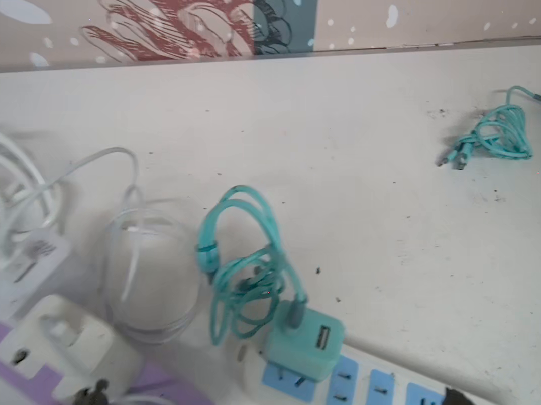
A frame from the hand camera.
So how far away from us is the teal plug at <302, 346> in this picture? about 18.3 cm
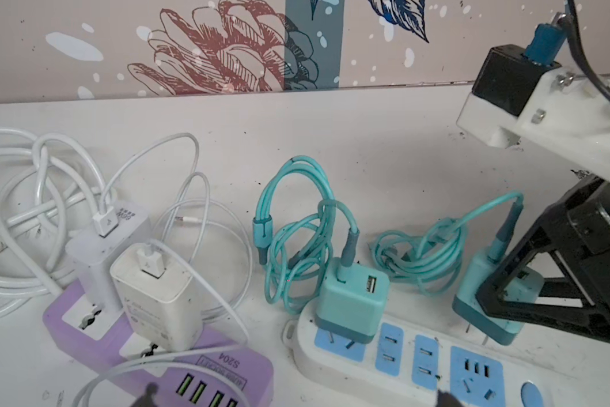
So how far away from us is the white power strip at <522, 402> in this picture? about 24.5 cm
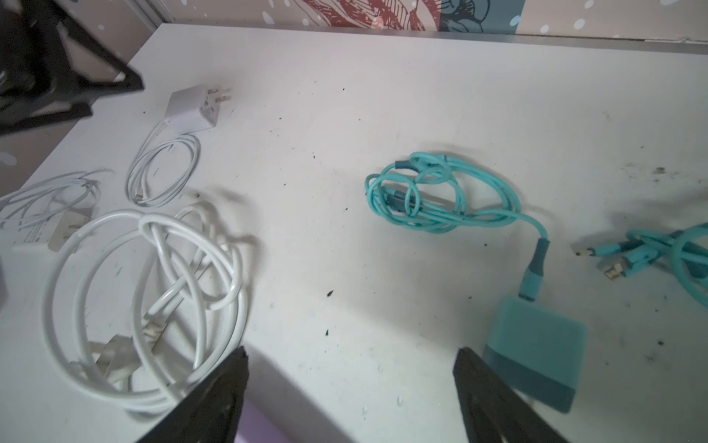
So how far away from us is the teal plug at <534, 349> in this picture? about 13.7 cm
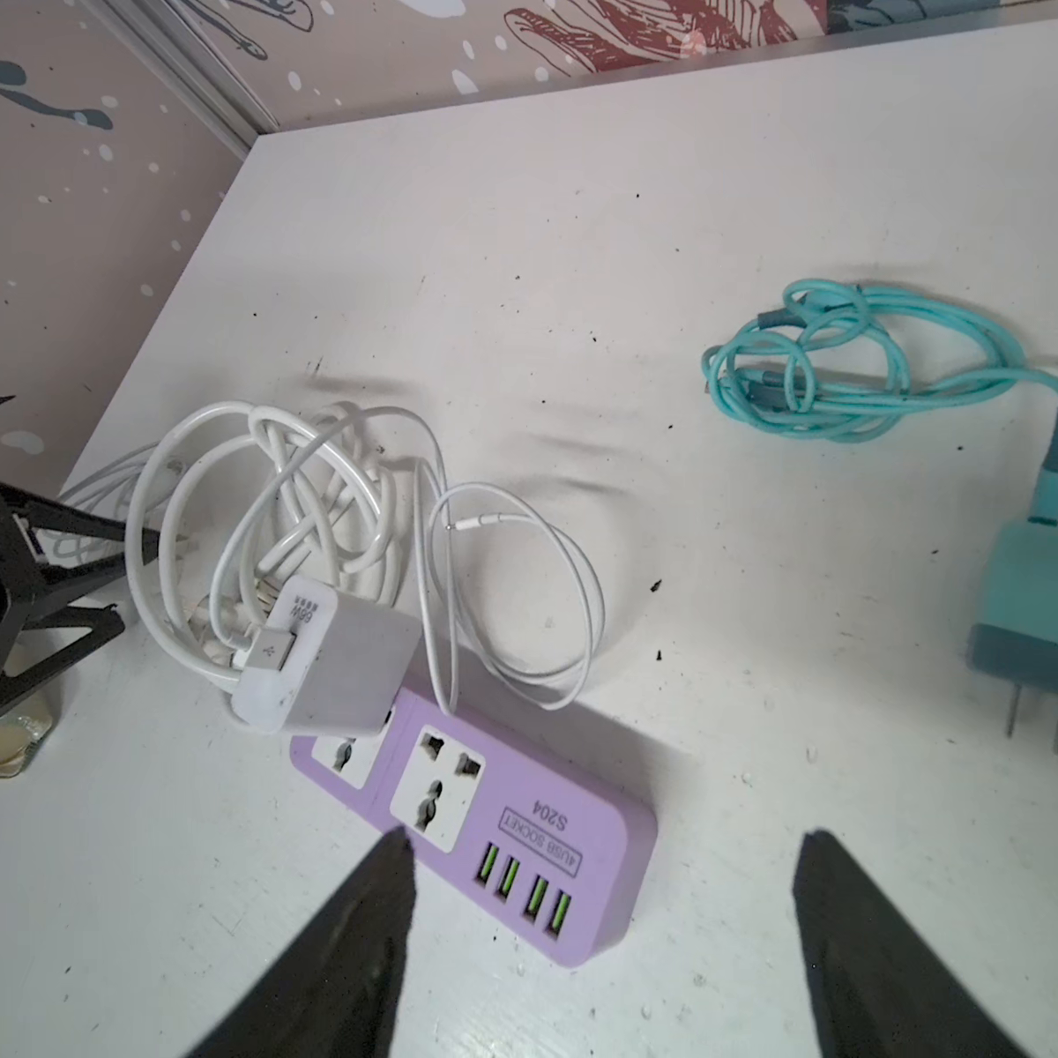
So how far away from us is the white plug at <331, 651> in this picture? about 21.2 cm
